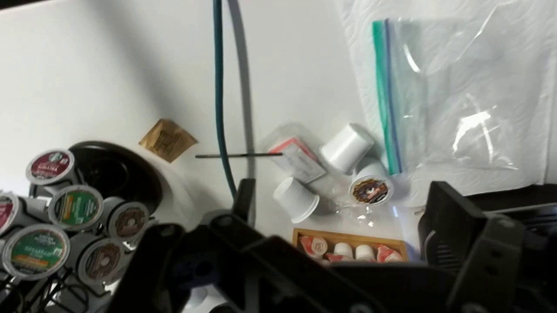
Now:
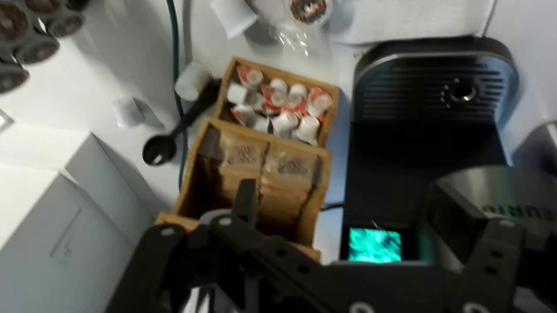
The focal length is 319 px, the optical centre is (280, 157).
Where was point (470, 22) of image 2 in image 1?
[529, 176]
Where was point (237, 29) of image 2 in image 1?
[303, 217]
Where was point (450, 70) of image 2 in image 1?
[524, 221]
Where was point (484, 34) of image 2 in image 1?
[545, 182]
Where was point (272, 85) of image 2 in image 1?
[337, 251]
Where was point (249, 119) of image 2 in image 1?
hidden
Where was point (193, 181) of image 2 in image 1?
out of view
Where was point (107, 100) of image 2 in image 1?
hidden
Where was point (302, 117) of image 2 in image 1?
hidden
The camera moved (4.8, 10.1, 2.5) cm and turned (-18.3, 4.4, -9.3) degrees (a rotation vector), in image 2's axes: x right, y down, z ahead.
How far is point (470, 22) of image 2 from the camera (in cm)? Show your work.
Match in image 1: (529, 176)
Lens distortion: small
Corrected for the turn = (529, 176) rotated by (18.3, -4.4, 9.3) degrees = (497, 112)
Disparity in y = 112 - 22 = 90 px
Pixels from centre = 112 - 157 = -45 px
Depth = (focal length * move down - pixels from centre * move ahead) / disparity = (319 * 10.1 - (-45) * 2.5) / 90 = (3221.9 - (-112.5)) / 90 = 3334.4 / 90 = 37.0 cm
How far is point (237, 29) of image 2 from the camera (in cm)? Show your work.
Match in image 1: (303, 217)
Lens distortion: small
Corrected for the turn = (303, 217) rotated by (18.3, -4.4, 9.3) degrees = (277, 115)
Disparity in y = 115 - 29 = 86 px
Pixels from centre = 115 - 157 = -42 px
Depth = (focal length * move down - pixels from centre * move ahead) / disparity = (319 * 10.1 - (-42) * 2.5) / 86 = (3221.9 - (-105)) / 86 = 3326.9 / 86 = 38.7 cm
